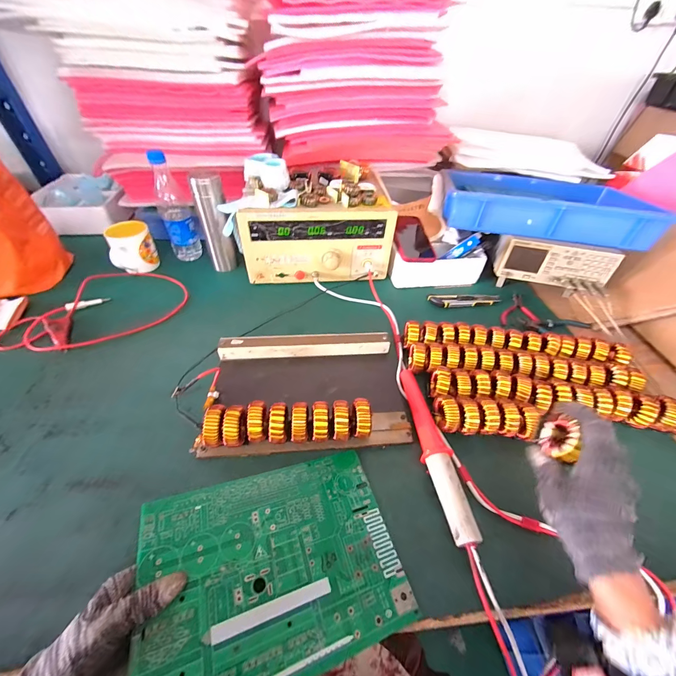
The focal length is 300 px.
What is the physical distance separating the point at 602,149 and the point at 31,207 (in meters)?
1.713

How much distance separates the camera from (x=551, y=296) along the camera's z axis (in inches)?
27.67

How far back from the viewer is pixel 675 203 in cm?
71.0

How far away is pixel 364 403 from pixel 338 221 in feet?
1.241

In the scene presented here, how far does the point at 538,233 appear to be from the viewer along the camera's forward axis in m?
0.613

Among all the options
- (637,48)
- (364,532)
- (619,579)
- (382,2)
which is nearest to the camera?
(619,579)

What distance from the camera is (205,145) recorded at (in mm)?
719

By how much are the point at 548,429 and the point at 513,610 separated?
195 mm

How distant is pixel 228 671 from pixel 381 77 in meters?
0.958

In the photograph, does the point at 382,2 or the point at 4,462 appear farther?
the point at 382,2

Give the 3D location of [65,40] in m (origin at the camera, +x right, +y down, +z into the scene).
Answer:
(-0.565, -0.619, 0.616)

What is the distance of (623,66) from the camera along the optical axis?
0.971m

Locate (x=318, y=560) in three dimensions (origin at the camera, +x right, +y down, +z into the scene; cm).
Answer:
(-2.1, 23.7, 31.5)

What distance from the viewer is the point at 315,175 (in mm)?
690

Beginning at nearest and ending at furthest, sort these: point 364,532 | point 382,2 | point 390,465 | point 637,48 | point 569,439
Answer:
1. point 569,439
2. point 364,532
3. point 390,465
4. point 382,2
5. point 637,48

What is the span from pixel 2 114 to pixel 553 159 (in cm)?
146.5

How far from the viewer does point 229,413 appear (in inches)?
14.87

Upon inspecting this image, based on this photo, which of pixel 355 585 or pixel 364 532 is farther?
pixel 364 532

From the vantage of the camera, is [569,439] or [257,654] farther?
[569,439]

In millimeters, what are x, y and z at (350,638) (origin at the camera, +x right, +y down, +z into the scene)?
(11, 279, 276)

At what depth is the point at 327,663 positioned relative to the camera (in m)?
0.262

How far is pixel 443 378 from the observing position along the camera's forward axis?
454 mm

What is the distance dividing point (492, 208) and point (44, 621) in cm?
85.9
